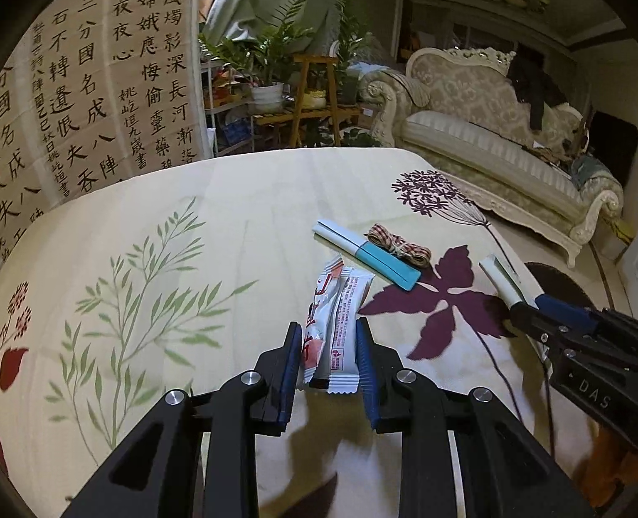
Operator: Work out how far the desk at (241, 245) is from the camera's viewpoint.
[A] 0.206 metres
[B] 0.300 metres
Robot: A
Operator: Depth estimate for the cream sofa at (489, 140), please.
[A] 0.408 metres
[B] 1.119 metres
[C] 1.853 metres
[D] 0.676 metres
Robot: B
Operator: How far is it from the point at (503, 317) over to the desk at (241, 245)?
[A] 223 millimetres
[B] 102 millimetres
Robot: A
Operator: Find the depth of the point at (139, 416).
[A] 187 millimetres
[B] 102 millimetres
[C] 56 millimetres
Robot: B
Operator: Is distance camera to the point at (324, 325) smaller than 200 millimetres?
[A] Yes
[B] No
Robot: A
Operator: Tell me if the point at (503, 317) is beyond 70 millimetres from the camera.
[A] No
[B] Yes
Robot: B
